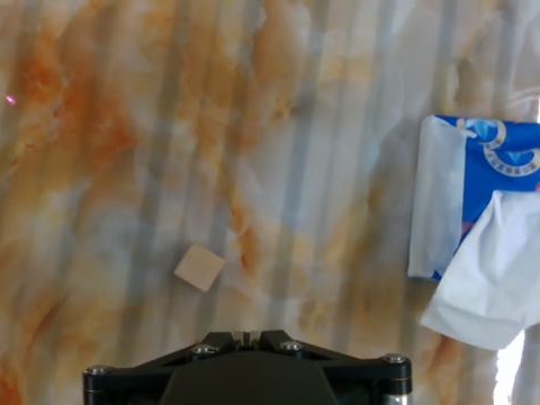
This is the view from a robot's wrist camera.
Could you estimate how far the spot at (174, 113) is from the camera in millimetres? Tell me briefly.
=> Maybe 289 millimeters.
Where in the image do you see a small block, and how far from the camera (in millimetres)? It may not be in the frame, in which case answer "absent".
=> (198, 268), 267 millimeters
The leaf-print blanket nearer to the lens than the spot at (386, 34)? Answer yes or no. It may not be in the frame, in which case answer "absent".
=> absent
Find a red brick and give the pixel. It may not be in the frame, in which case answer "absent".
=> absent
